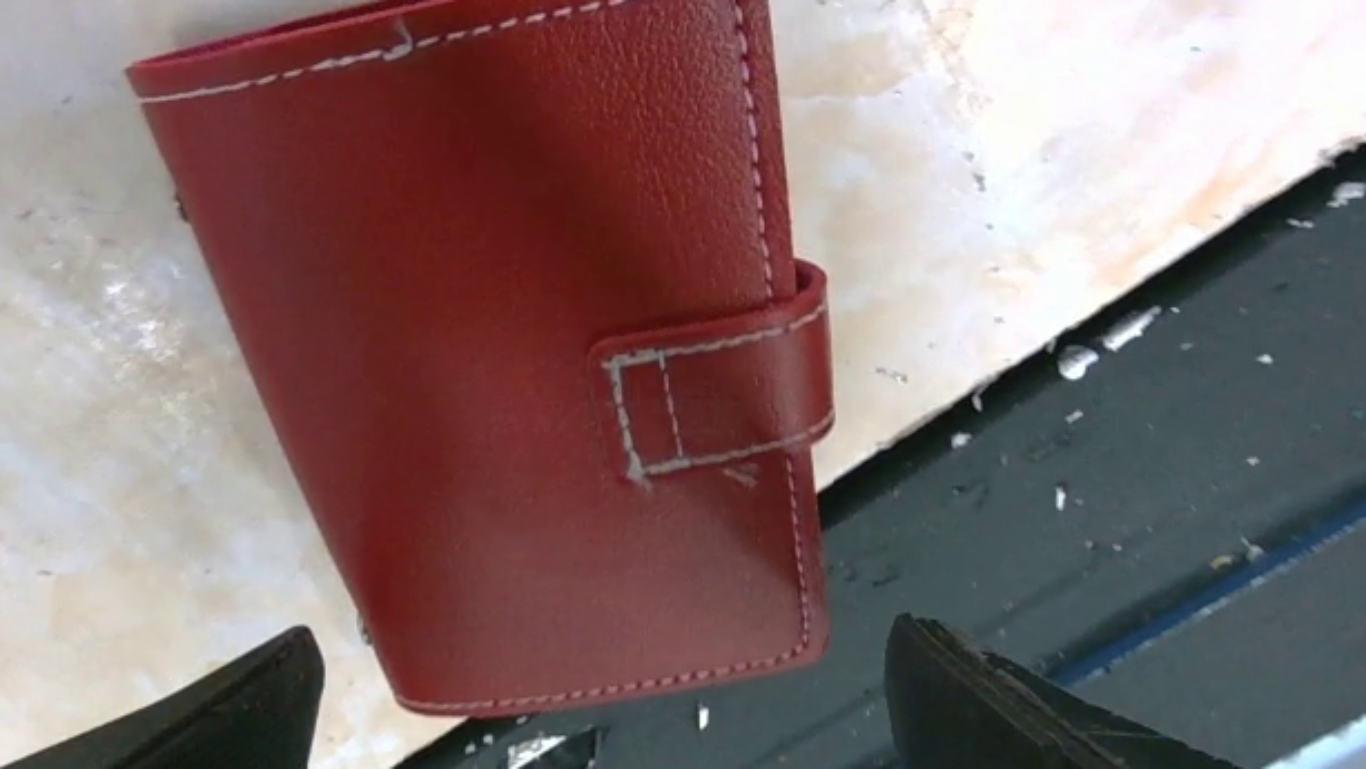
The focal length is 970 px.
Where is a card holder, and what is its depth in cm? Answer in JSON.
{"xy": [473, 157], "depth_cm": 11.5}
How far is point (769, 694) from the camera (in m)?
0.189
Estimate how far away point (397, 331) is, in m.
0.127
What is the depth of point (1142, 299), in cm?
15.7
